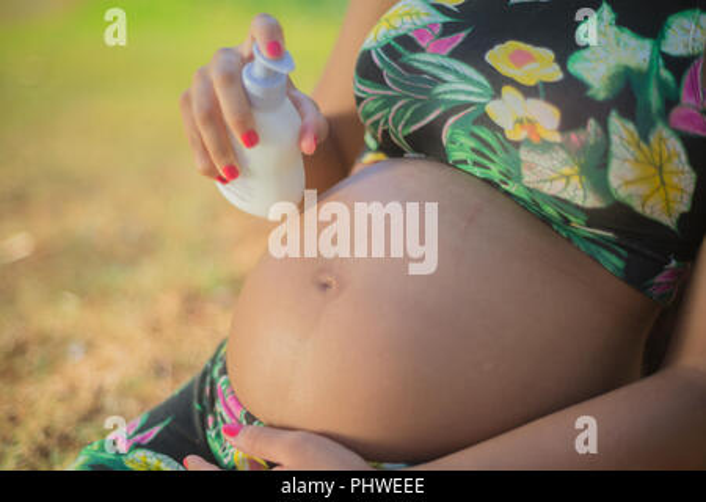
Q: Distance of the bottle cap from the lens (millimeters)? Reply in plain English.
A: Close to 780 mm.
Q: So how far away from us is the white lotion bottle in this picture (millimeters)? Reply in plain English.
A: 802 mm or so.
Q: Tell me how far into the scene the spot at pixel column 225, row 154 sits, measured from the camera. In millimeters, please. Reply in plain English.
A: Approximately 799 mm.
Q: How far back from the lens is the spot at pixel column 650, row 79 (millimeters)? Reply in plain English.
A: 759 mm or so.
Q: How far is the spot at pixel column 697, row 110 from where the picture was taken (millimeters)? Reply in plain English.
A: I'd say 752 mm.
